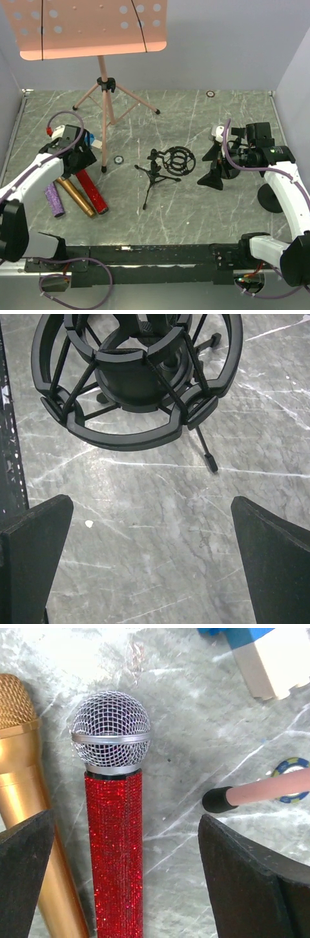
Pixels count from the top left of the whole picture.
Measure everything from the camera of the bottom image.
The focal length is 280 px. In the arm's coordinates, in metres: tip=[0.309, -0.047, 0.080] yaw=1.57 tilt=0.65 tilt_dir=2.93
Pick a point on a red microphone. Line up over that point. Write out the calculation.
Red microphone: at (115, 841)
Spot straight below the gripper: (121, 801)
Offset right in the picture ≈ -0.004 m
Offset up in the picture ≈ -0.029 m
Picture right, in the arm's axes = (cos(yaw), sin(yaw)) = (cos(1.57), sin(1.57)) = (0.001, 1.000)
Picture up, in the arm's axes = (-sin(yaw), cos(yaw)) = (-1.000, 0.001)
Move = offset right × picture right + offset up × picture up = -0.004 × (0.001, 1.000) + (-0.029) × (-1.000, 0.001) = (0.029, -0.004) m
Goal = tip + move = (0.309, -0.047) + (0.029, -0.004) = (0.338, -0.051) m
Length of the move = √(0.029² + (-0.004)²) = 0.029 m
Already lined up (within 0.02 m)? 0.029 ≥ 0.02, so no
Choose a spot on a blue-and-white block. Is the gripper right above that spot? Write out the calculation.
Blue-and-white block: at (271, 657)
Spot straight below the gripper: (121, 801)
Offset right in the picture ≈ 0.095 m
Offset up in the picture ≈ 0.089 m
Picture right, in the arm's axes = (cos(yaw), sin(yaw)) = (cos(1.57), sin(1.57)) = (0.001, 1.000)
Picture up, in the arm's axes = (-sin(yaw), cos(yaw)) = (-1.000, 0.001)
Move = offset right × picture right + offset up × picture up = 0.095 × (0.001, 1.000) + 0.089 × (-1.000, 0.001) = (-0.089, 0.095) m
Goal = tip + move = (0.309, -0.047) + (-0.089, 0.095) = (0.220, 0.048) m
Length of the move = √((-0.089)² + 0.095²) = 0.130 m
Lined up (within 0.02 m)? 0.130 ≥ 0.02, so no
